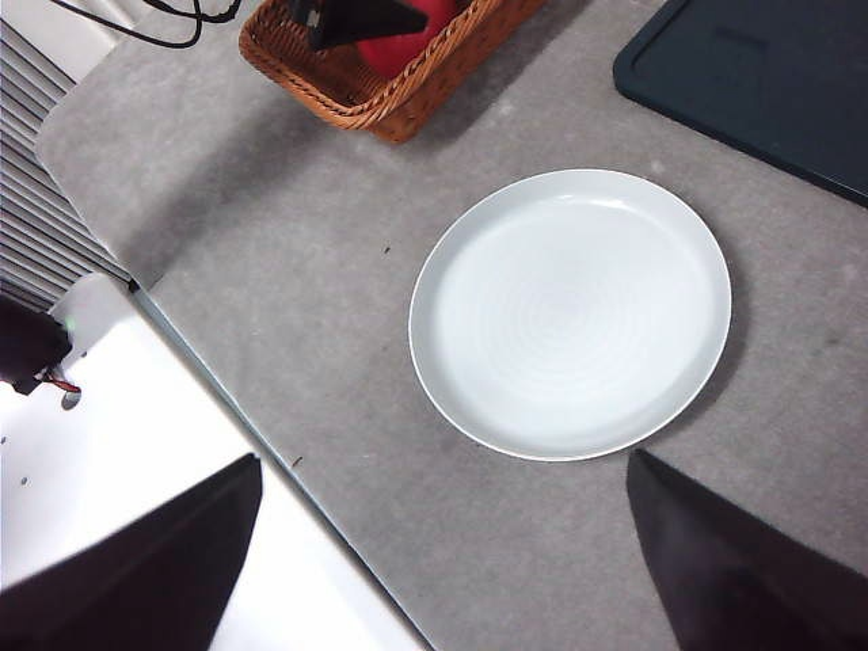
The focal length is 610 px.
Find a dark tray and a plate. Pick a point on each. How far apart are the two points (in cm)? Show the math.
Dark tray: at (766, 75), depth ≈ 38.3 cm
Plate: at (571, 305), depth ≈ 36.8 cm
Gap across the image ≈ 19.0 cm
Depth gap = 38.3 - 36.8 = 1.5 cm
Straight-line distance = √(gap across the image² + depth gap²) = √(19.0² + 1.5²) = 19.1 cm
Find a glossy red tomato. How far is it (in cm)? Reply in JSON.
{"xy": [387, 54], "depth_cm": 45.4}
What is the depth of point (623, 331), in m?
0.351
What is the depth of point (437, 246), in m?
0.399
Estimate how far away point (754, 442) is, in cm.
30.8
